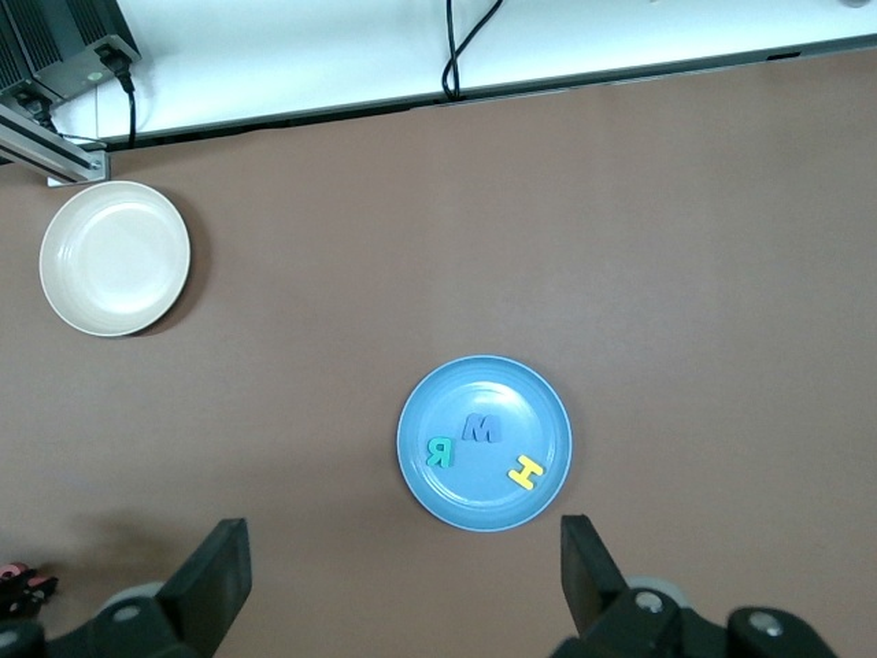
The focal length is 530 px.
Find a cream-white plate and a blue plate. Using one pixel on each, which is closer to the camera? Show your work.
Cream-white plate: pixel (114, 259), depth ≈ 67.9 cm
Blue plate: pixel (466, 501), depth ≈ 60.9 cm
Comparison: 60.9 < 67.9
Closer to the camera: blue plate
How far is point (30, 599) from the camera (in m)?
0.613
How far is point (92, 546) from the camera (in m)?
0.650
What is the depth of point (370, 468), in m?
0.630
